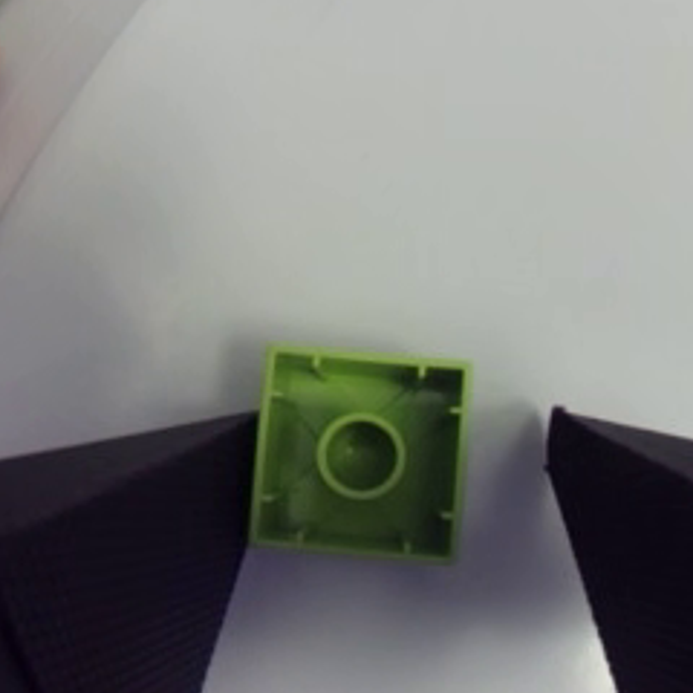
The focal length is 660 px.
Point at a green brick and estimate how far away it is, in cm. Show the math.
Location: (359, 466)
Endpoints: (259, 446), (463, 463)
Size in the image = sqrt((463 - 259)^2 + (463 - 446)^2) = 205 px
Real size: about 3.3 cm
Distance from the camera = focal length * real size / size in the image = 660 * 3.3 / 205 = 10.6 cm
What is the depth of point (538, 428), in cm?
11.8
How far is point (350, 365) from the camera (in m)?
0.106
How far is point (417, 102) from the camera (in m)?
0.138
